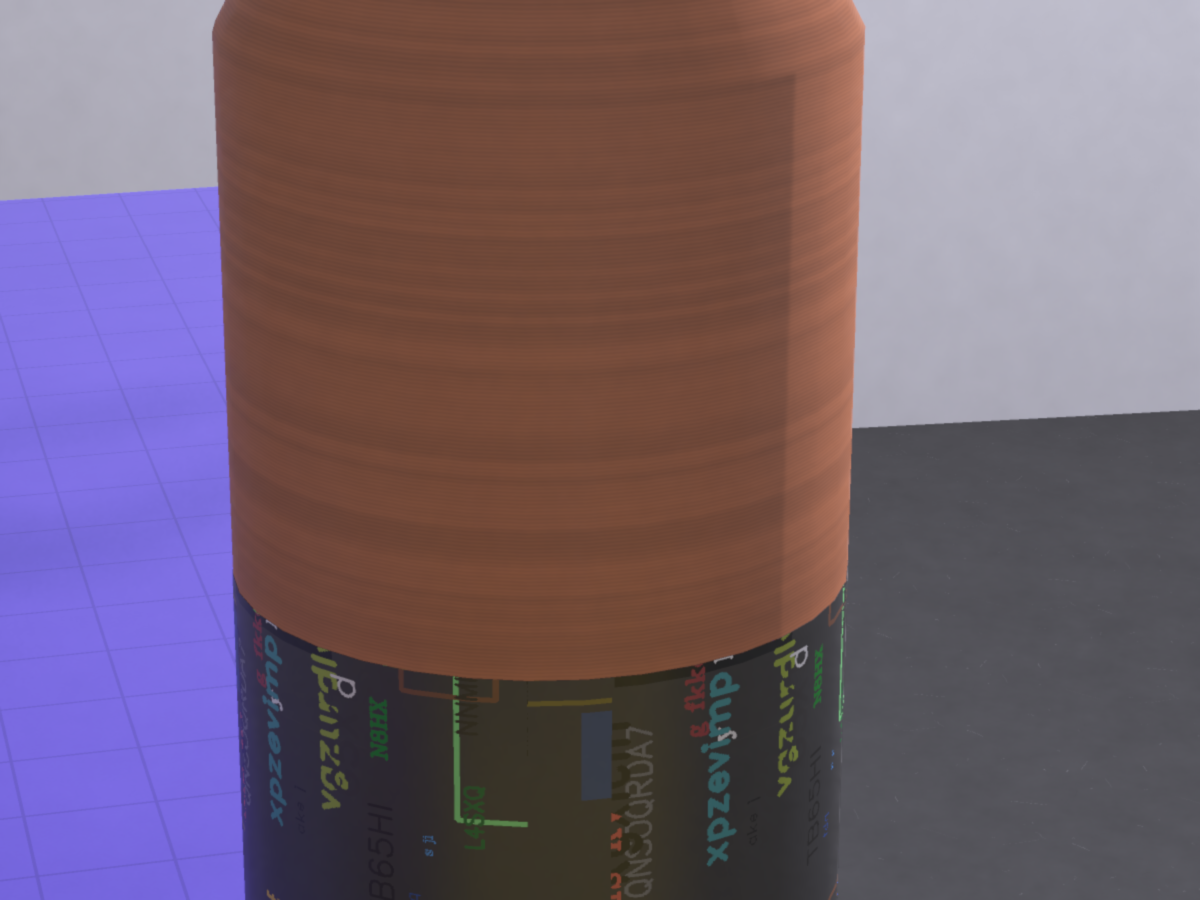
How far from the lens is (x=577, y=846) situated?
1.342 feet

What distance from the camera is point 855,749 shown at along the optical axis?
8.599ft

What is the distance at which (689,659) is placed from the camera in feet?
1.329

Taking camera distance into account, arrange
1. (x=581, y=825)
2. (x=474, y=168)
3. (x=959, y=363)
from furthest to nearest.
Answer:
(x=959, y=363)
(x=581, y=825)
(x=474, y=168)

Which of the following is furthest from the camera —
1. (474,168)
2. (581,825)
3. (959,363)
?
(959,363)

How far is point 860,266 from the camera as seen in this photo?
3.346m

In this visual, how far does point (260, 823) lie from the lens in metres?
0.434

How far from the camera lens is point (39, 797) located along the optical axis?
71.9cm

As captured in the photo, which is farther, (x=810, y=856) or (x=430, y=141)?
(x=810, y=856)

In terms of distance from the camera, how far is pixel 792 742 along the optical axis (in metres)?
0.423

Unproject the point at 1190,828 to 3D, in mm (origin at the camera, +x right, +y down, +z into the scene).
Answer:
(476, 305, 2483)

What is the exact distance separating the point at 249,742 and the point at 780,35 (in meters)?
0.127

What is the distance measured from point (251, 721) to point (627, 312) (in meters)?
0.089

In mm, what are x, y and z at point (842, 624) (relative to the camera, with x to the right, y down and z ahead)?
(34, 25, 434)

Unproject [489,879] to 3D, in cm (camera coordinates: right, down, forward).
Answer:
(-1.5, 5.7, 41.1)

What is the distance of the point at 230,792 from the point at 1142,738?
6.586 ft

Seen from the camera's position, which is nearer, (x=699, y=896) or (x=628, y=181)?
(x=628, y=181)

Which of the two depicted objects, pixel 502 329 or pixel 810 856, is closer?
pixel 502 329

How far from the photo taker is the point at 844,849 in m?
2.445

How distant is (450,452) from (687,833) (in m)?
0.064

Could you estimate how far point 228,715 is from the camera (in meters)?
0.762

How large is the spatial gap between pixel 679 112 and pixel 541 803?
94mm

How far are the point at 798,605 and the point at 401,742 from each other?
57mm
